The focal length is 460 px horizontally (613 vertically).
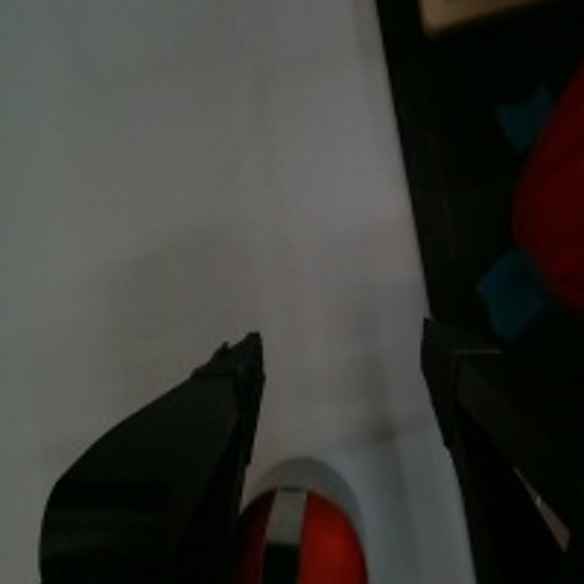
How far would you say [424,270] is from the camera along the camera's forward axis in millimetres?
204

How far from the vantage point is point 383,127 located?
208 mm

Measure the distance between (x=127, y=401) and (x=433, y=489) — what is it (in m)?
0.143

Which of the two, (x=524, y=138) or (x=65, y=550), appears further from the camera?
(x=524, y=138)

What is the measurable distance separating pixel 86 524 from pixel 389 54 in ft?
0.634

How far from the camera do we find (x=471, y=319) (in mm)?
200

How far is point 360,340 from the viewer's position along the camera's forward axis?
0.670 feet

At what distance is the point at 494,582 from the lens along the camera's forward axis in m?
0.101

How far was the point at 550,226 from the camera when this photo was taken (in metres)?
0.147

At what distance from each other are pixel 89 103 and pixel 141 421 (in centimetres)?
17.3

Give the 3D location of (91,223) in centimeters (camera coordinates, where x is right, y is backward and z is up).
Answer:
(-9.5, -22.2, 2.5)

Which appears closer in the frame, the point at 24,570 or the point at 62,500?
the point at 62,500

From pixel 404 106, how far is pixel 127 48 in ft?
0.443

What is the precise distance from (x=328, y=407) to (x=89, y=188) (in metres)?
0.138

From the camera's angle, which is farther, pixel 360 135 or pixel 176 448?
pixel 360 135

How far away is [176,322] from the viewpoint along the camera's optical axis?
0.215 m

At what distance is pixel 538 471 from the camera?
0.080 meters

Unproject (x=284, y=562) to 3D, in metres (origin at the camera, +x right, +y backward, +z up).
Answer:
(-0.002, -0.146, -0.065)

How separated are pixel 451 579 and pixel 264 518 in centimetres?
8.4

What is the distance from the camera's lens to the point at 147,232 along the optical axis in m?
0.219

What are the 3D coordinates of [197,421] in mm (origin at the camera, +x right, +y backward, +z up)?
(-19, -93, -20)
